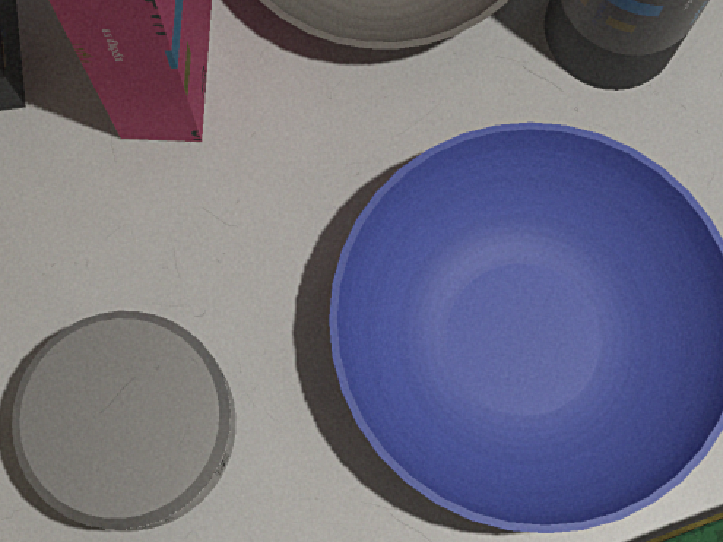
Quick one: depth of the box at [130, 5]? Report lengths in cm. Number only.
41.6
What's the camera depth reading for the can at [123, 421]? Report lengths in cm. Number only.
48.9
What is the depth value of the bowl at [538, 327]? Report lengths in cm. Number only.
53.1
Would the spot at [465, 409] be more than 30 cm from the camera in this shot? Yes or no?
Yes.
Based on this photo, what's the distance between the box at [130, 5] and the can at [123, 421]? Report lengths in cm. Number only.
16.4
The spot at [40, 345] — depth? Report lengths in cm. Number only.
53.1
